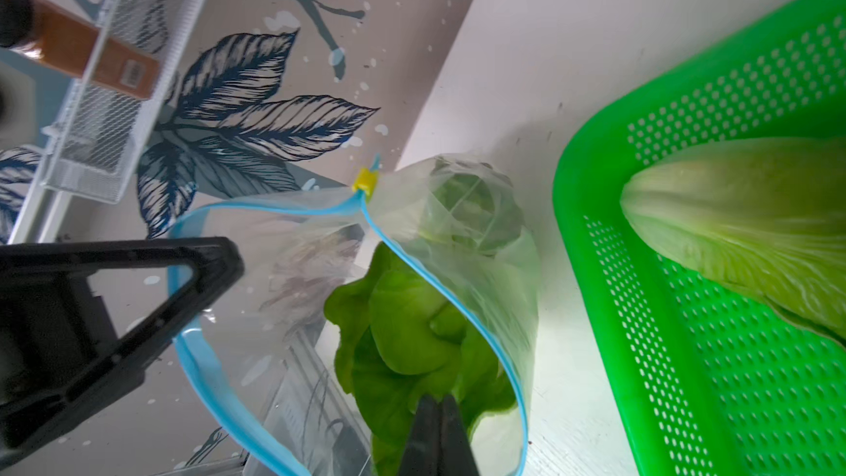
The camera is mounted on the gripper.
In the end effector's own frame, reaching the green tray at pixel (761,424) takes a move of 9 inches to the right, 5 inches down and 3 inches forward.
